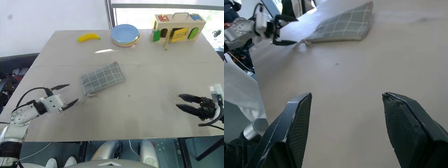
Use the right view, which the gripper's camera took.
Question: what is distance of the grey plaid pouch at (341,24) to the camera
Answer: The depth is 407 millimeters.

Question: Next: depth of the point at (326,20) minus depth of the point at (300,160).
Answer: The point at (326,20) is 404 millimeters farther back.

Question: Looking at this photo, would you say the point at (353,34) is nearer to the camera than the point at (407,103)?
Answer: no

